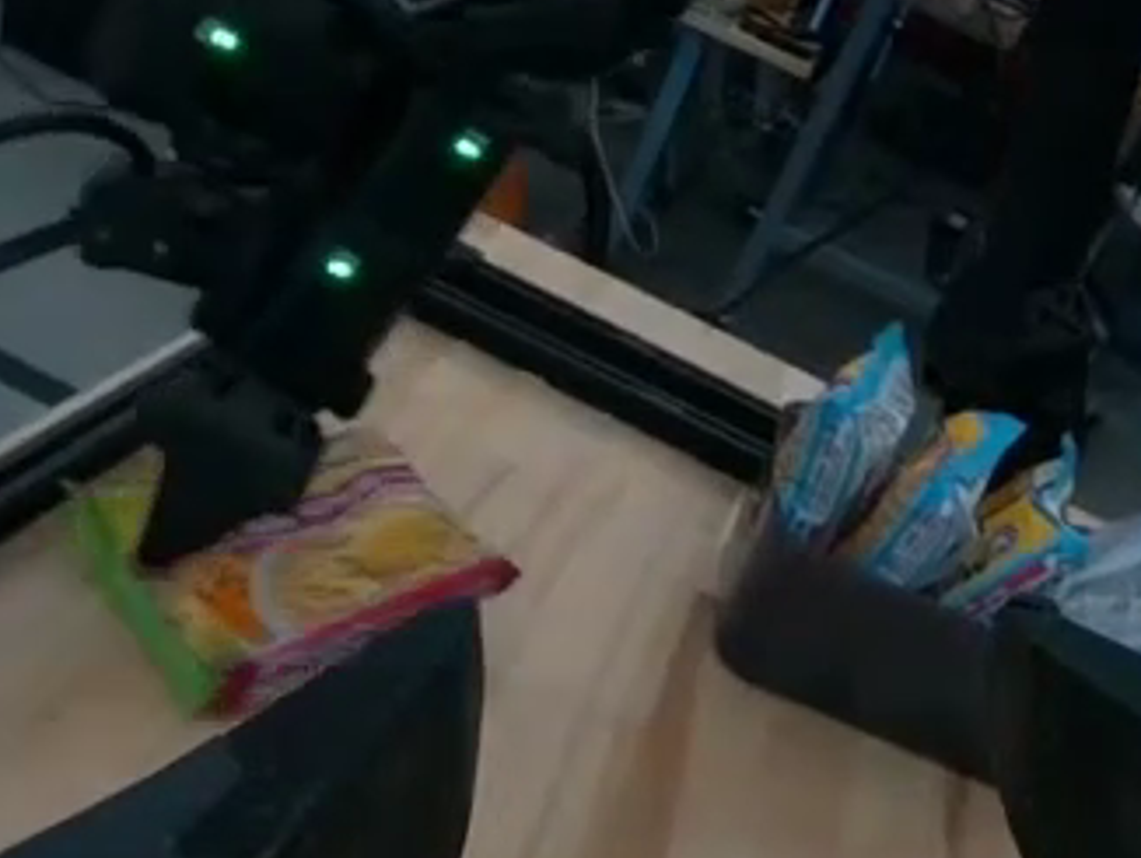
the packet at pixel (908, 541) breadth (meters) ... 0.041
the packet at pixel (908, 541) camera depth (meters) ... 0.480
